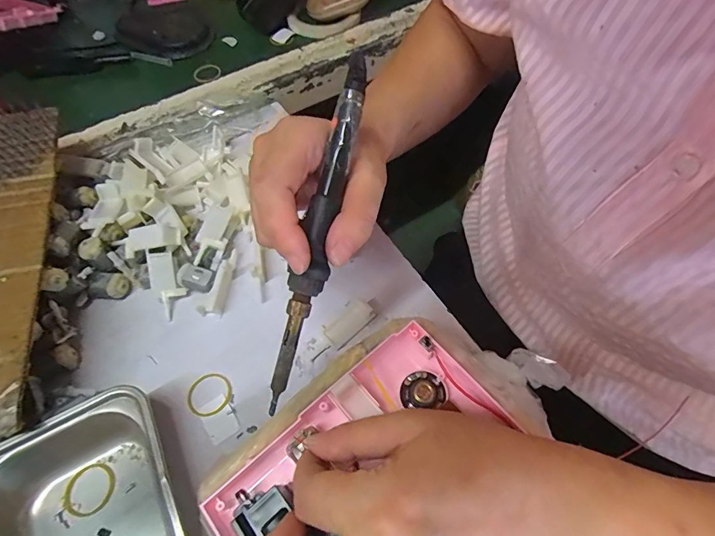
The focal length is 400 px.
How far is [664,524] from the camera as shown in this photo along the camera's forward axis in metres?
0.160

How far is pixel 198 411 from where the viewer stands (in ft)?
0.938

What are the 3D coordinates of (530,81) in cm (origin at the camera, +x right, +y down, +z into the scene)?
(10.4, -11.1, 23.4)

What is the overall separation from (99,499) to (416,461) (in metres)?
0.221

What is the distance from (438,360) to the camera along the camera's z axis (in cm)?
25.9

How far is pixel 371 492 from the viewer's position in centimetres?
16.1

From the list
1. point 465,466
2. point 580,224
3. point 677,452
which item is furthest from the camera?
point 677,452

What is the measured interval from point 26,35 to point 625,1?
2.014ft

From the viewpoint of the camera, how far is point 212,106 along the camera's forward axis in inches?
16.65

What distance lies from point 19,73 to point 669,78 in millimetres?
613

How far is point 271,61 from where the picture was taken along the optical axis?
46.2cm

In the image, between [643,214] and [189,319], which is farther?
[189,319]

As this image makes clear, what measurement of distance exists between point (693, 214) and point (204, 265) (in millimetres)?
326

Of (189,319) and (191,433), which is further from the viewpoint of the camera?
(189,319)

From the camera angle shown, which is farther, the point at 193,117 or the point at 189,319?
the point at 193,117

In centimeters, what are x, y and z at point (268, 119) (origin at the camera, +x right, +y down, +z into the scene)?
(-9.4, -15.9, 43.4)

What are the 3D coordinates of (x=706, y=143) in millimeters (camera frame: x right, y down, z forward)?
(159, -56, 175)

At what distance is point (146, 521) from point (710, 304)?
13.49 inches

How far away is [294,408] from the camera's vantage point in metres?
0.246

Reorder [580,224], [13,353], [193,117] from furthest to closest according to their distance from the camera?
[193,117] > [13,353] > [580,224]

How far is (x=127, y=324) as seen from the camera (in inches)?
12.97

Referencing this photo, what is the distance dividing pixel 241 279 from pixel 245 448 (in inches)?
5.51

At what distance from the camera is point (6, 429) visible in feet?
0.779
